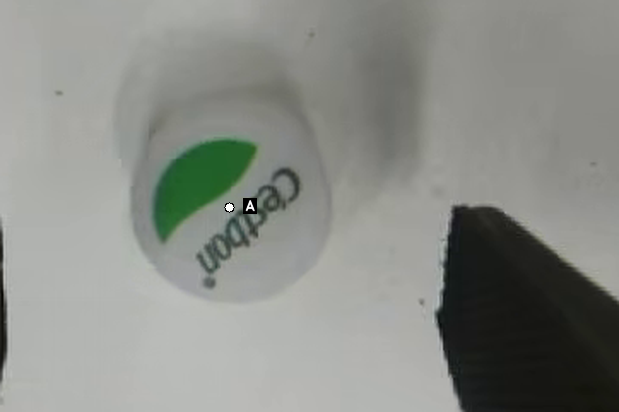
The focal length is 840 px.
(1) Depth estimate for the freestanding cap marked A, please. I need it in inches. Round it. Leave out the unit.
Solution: 5
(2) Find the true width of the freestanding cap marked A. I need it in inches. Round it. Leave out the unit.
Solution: 1
